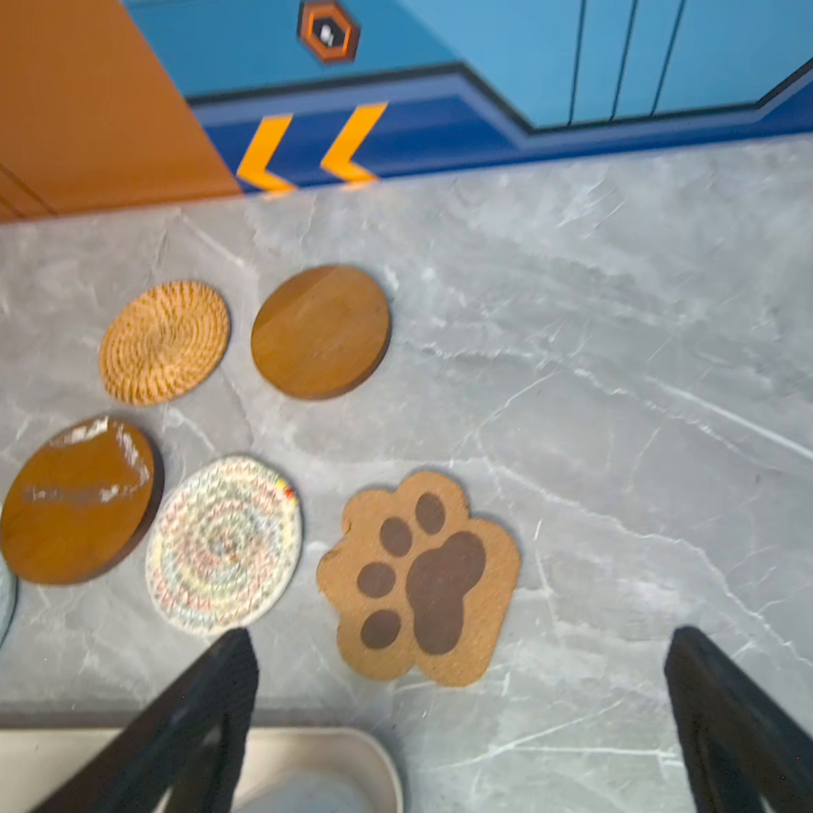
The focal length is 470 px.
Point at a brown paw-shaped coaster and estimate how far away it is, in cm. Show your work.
Pixel: (418, 573)
Edge pixels: (330, 551), (506, 610)
Size in the image = √((506 − 330)² + (610 − 551)²) = 186 px
Physical size ≈ 11.7 cm
Depth = focal length × physical size ÷ size in the image = 470 × 11.7 ÷ 186 = 29.6 cm
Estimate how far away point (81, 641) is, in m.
0.298
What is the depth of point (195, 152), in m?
0.425
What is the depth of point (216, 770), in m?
0.081
